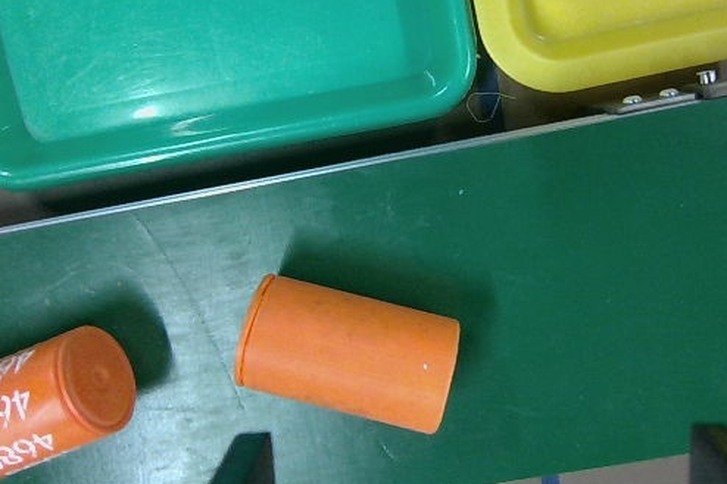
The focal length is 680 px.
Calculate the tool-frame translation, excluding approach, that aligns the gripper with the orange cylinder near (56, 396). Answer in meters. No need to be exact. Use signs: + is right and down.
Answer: [-0.15, 0.03]
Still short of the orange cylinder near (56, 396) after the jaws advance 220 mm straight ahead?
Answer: no
